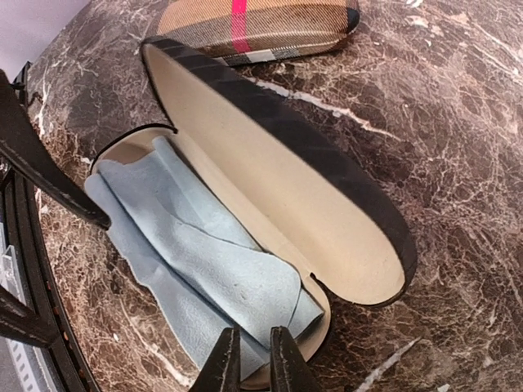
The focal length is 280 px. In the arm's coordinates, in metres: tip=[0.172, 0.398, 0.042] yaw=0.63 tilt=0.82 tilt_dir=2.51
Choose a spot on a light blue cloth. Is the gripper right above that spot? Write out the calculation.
Light blue cloth: pixel (205, 261)
Spot straight below the gripper: (254, 338)
Gap right in the image ≈ -0.029 m
Gap up in the image ≈ 0.031 m
Image right, in the arm's axes = (cos(yaw), sin(yaw)) = (cos(0.63), sin(0.63)) = (0.808, 0.589)
Image up, in the arm's axes = (-sin(yaw), cos(yaw)) = (-0.589, 0.808)
Move = gap right * image right + gap up * image up = -0.029 * (0.808, 0.589) + 0.031 * (-0.589, 0.808) = (-0.042, 0.008) m
New position = tip + move = (0.172, 0.398) + (-0.042, 0.008) = (0.130, 0.406) m
Distance to move = sqrt((-0.042)^2 + 0.008^2) = 0.043 m
Lined up (within 0.02 m)? 0.043 >= 0.02, so no
